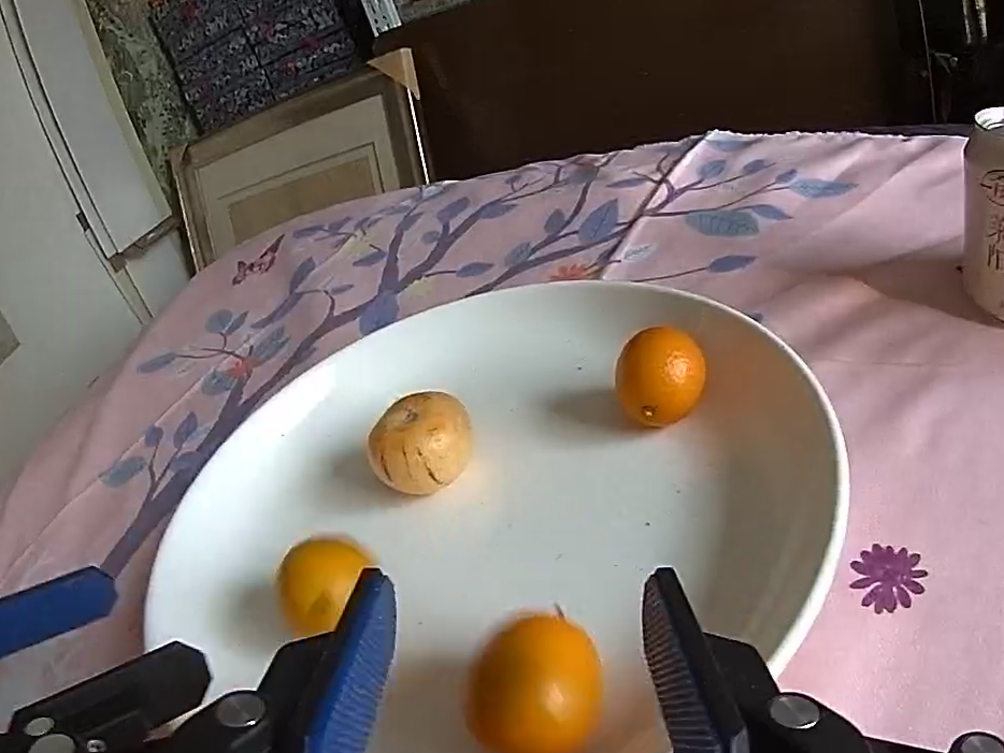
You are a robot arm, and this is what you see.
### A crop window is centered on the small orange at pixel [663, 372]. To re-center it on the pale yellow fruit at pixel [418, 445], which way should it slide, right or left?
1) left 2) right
1

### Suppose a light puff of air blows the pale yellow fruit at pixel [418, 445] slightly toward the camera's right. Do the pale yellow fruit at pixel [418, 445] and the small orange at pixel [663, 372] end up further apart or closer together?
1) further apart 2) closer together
2

